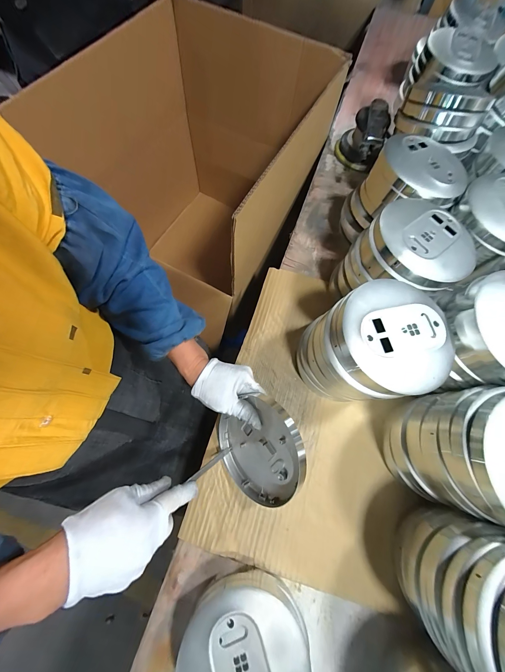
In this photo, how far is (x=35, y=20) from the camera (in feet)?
1.482

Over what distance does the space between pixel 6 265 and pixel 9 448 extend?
0.503 feet

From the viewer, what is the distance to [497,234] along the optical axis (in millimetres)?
353

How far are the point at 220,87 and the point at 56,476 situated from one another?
89.2cm

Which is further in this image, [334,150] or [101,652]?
[101,652]

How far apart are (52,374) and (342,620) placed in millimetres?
447

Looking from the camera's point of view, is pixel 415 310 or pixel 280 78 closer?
pixel 415 310

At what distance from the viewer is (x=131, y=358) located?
15.18 inches

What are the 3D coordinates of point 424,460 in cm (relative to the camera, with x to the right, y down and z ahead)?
(21.4, 15.5, 31.8)

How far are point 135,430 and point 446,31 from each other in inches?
37.59

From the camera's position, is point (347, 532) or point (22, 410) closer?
point (22, 410)

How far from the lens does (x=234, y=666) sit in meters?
0.258

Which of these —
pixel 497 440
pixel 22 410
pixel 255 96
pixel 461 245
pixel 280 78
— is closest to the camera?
pixel 22 410

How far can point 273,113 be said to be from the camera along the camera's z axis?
63.6 cm

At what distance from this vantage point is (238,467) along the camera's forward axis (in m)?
0.366

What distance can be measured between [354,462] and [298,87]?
0.762 m

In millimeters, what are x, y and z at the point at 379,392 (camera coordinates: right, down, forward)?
(146, 65, 294)

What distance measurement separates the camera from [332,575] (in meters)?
0.335

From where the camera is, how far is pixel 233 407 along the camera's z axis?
0.335 metres

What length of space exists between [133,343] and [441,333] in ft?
1.361

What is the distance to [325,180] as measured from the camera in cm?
56.6

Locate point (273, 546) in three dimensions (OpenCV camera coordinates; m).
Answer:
(0.028, 0.279, 0.339)

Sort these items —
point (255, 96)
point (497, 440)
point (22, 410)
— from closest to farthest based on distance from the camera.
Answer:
point (22, 410) → point (497, 440) → point (255, 96)
